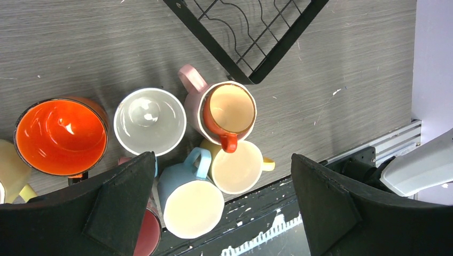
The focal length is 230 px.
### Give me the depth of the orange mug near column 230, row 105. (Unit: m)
Roughly 0.286 m from the viewpoint.

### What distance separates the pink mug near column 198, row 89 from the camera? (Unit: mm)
The camera is 287 mm from the pink mug near column 198, row 89.

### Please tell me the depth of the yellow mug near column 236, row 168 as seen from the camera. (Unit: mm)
Close to 332 mm.

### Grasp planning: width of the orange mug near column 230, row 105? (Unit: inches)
About 2.5 in, judging by the image.

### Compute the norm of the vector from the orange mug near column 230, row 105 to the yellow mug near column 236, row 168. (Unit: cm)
9.8 cm

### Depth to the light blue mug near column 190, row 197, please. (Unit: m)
The light blue mug near column 190, row 197 sits about 0.298 m away.

